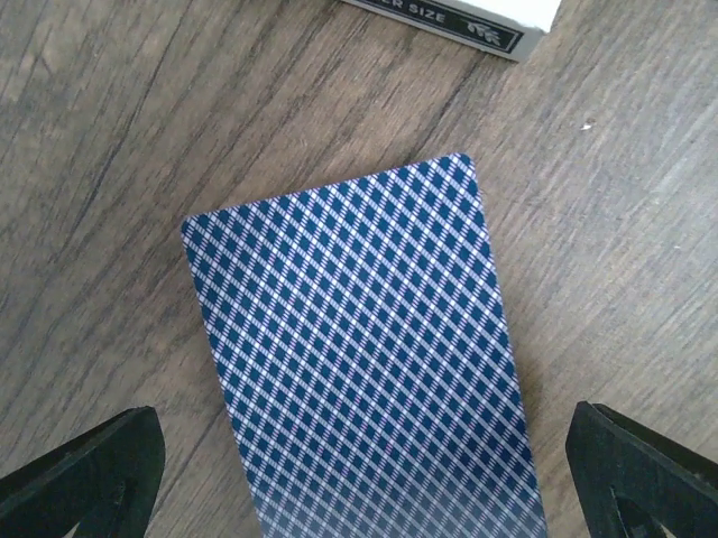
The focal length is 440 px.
Question: Given 45 millimeters, is the spot at (283, 471) nearer the camera than that? Reply YES or NO.
Answer: NO

Question: distance from camera to the spot at (71, 498)?
Answer: 67 millimeters

Question: Depth to the spot at (366, 445), please.
Answer: 75 millimeters

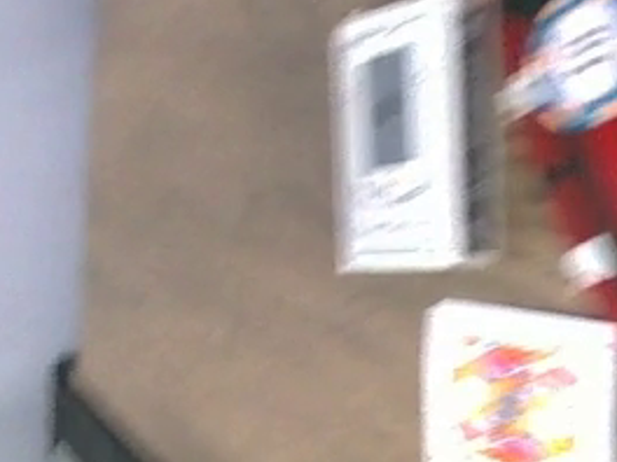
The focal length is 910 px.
Question: Given 400 millimeters, is the spot at (435, 318) nearer the camera than that? Reply YES or NO.
Answer: YES

Question: distance from camera to the spot at (171, 204)?
Answer: 524 millimeters

Question: Depth to the spot at (449, 278), please.
Answer: 320 millimeters

